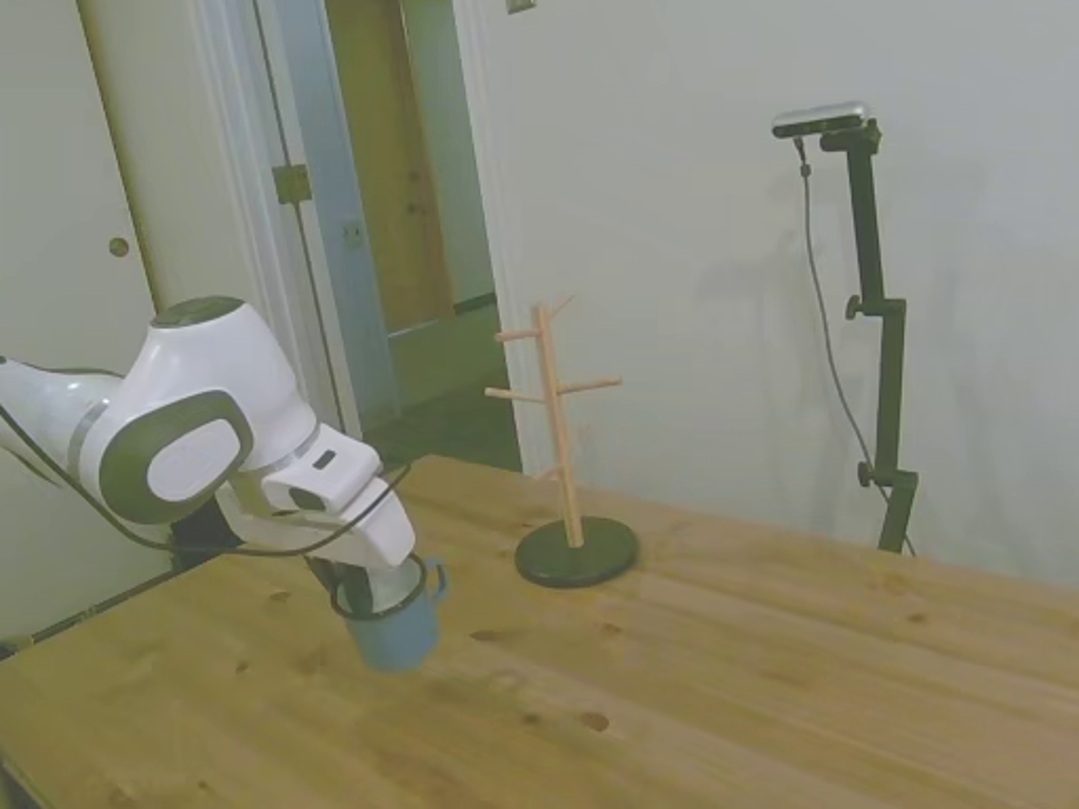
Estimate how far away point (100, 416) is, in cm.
58.1
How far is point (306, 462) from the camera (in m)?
0.674
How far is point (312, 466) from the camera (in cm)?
67.1
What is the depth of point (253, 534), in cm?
76.9
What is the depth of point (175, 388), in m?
0.588
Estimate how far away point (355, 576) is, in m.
0.774
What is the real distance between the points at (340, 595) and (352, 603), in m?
0.015
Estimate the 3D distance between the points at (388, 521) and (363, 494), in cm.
3.2
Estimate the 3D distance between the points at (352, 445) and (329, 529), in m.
0.078
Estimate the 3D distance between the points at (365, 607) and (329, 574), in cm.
5.9
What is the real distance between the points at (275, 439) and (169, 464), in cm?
10.2
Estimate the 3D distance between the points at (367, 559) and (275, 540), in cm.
11.1
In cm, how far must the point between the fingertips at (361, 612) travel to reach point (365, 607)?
1.1
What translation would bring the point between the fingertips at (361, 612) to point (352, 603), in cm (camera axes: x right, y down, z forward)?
-0.1, -1.6, -2.7
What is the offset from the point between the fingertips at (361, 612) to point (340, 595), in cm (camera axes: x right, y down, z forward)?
-1.4, -2.3, -2.5
